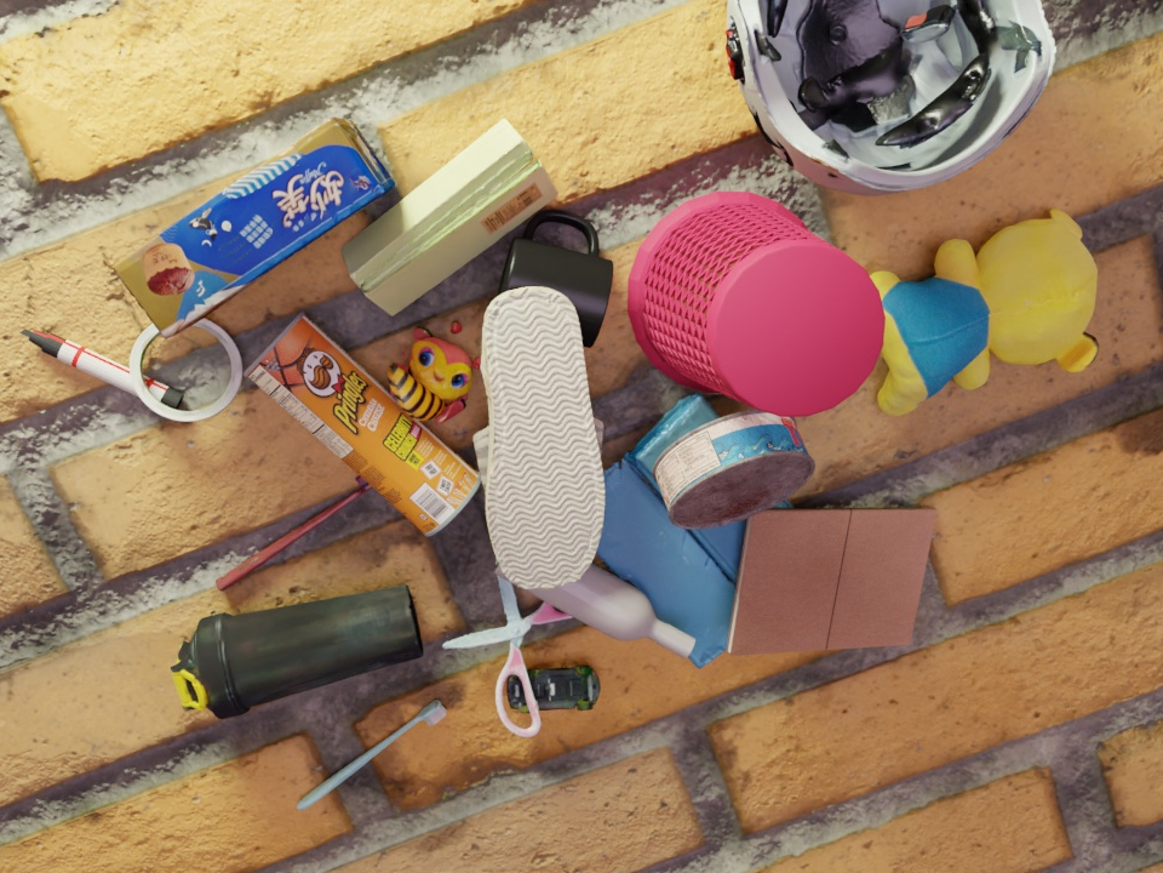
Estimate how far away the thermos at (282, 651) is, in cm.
102.3
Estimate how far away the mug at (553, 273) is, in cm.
96.7
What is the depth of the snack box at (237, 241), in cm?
89.4
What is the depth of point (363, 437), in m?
0.945
